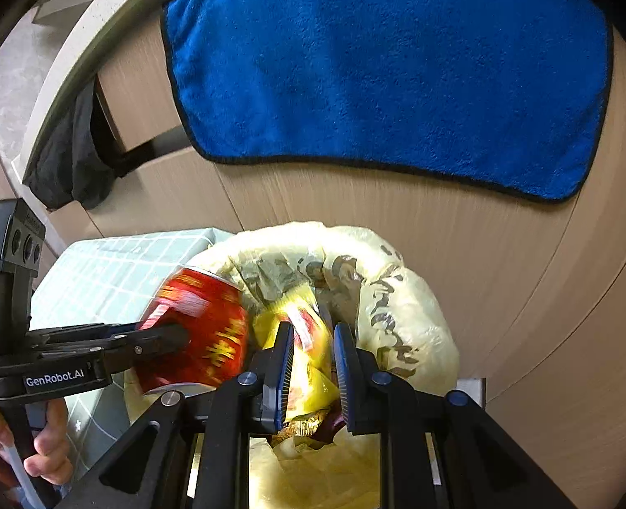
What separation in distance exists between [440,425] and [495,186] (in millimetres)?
184

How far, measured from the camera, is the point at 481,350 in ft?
1.11

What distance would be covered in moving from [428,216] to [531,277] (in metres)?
0.16

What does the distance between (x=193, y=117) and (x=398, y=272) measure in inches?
8.32

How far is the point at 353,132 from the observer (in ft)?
0.56

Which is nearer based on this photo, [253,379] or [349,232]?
[253,379]

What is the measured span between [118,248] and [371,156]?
1.380 ft

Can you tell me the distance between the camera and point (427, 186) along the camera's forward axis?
190 millimetres

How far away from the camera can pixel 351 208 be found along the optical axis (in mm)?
229

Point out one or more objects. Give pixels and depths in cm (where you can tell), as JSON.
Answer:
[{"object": "blue towel", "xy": [389, 74], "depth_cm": 13.2}, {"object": "yellow wafer wrapper", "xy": [311, 355]}, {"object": "can", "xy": [199, 334], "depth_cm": 15.7}]

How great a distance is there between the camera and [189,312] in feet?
0.52

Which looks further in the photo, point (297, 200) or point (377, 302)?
point (297, 200)

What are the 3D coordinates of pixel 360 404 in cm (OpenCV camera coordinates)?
(1.5, 4.6, 6.8)

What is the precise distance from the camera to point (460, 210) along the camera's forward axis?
0.19 metres

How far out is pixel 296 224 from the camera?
229 millimetres

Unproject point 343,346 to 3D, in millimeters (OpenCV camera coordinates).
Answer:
(12, 37, 96)

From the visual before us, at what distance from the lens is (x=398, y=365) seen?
117mm

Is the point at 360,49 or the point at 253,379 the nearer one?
the point at 253,379
